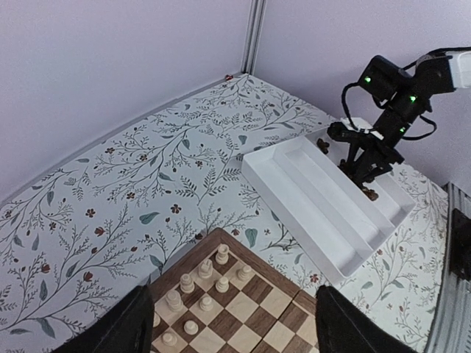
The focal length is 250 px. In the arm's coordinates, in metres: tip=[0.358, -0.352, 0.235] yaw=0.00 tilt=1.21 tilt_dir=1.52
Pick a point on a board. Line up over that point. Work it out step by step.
Board: at (263, 315)
Where the gripper would land: (209, 342)
Gap right in the picture: about 0.063 m
Gap up in the picture: about 0.034 m
Picture right, in the arm's axes = (cos(yaw), sin(yaw)) = (cos(0.00), sin(0.00)) = (1.000, 0.000)
Picture up, in the arm's axes = (-sin(yaw), cos(yaw)) = (0.000, 1.000)
Move = gap right * picture right + gap up * picture up = 0.063 * (1.000, 0.000) + 0.034 * (0.000, 1.000) = (0.063, 0.034) m
Goal = tip + move = (0.358, -0.352) + (0.063, 0.034) = (0.421, -0.318) m
Length of the move = sqrt(0.063^2 + 0.034^2) = 0.072 m
Lined up before moving (within 0.02 m)? 0.072 >= 0.02, so no
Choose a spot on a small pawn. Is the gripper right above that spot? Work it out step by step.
Small pawn: at (223, 250)
Where the gripper would land: (209, 342)
Gap right in the picture: about 0.010 m
Gap up in the picture: about 0.109 m
Picture right, in the arm's axes = (cos(yaw), sin(yaw)) = (cos(0.00), sin(0.00)) = (1.000, 0.000)
Picture up, in the arm's axes = (-sin(yaw), cos(yaw)) = (0.000, 1.000)
Move = gap right * picture right + gap up * picture up = 0.010 * (1.000, 0.000) + 0.109 * (0.000, 1.000) = (0.010, 0.109) m
Goal = tip + move = (0.358, -0.352) + (0.010, 0.109) = (0.368, -0.243) m
Length of the move = sqrt(0.010^2 + 0.109^2) = 0.109 m
Lined up (within 0.02 m)? 0.109 >= 0.02, so no
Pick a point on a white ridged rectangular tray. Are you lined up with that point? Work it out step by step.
White ridged rectangular tray: at (339, 227)
Where the gripper would land: (209, 342)
Gap right in the picture: about 0.206 m
Gap up in the picture: about 0.177 m
Picture right, in the arm's axes = (cos(yaw), sin(yaw)) = (cos(0.00), sin(0.00)) = (1.000, 0.000)
Picture up, in the arm's axes = (-sin(yaw), cos(yaw)) = (0.000, 1.000)
Move = gap right * picture right + gap up * picture up = 0.206 * (1.000, 0.000) + 0.177 * (0.000, 1.000) = (0.206, 0.177) m
Goal = tip + move = (0.358, -0.352) + (0.206, 0.177) = (0.564, -0.175) m
Length of the move = sqrt(0.206^2 + 0.177^2) = 0.272 m
Lined up (within 0.02 m)? 0.272 >= 0.02, so no
